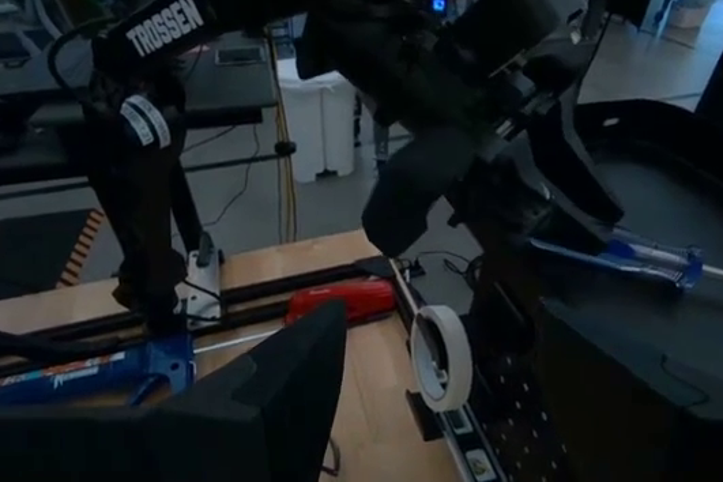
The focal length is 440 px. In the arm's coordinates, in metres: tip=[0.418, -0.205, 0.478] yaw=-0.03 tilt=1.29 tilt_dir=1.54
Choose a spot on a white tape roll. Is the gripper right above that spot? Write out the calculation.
White tape roll: pixel (439, 353)
Going straight down, the gripper lands at: (421, 481)
Gap right in the picture ≈ 0.032 m
Gap up in the picture ≈ 0.189 m
Picture right, in the arm's axes = (cos(yaw), sin(yaw)) = (cos(-0.03), sin(-0.03)) = (1.000, -0.030)
Picture up, in the arm's axes = (-sin(yaw), cos(yaw)) = (0.030, 1.000)
Move = gap right × picture right + gap up × picture up = 0.032 × (1.000, -0.030) + 0.189 × (0.030, 1.000) = (0.038, 0.188) m
Target = tip + move = (0.418, -0.205) + (0.038, 0.188) = (0.456, -0.017) m
Length of the move = √(0.038² + 0.188²) = 0.192 m
Lined up (within 0.02 m)? 0.192 ≥ 0.02, so no
